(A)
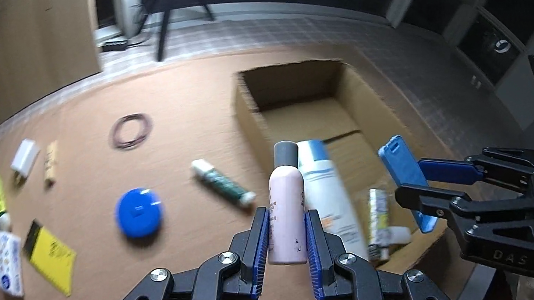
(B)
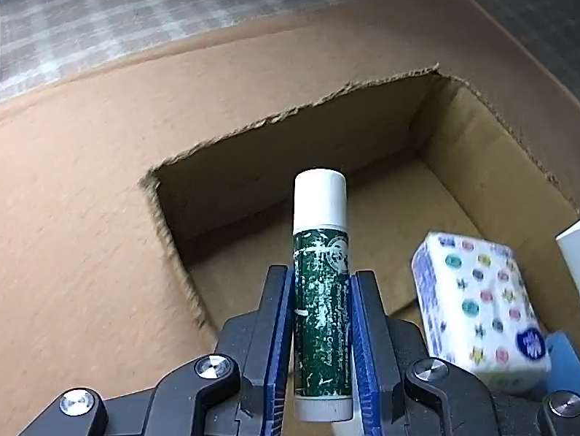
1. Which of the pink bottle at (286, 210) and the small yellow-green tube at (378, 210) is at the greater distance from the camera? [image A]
small yellow-green tube
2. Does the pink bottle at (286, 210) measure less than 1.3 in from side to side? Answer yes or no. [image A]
Yes.
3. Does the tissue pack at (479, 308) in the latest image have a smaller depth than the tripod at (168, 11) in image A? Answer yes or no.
Yes.
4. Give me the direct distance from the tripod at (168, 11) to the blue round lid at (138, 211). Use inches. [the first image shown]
12.5
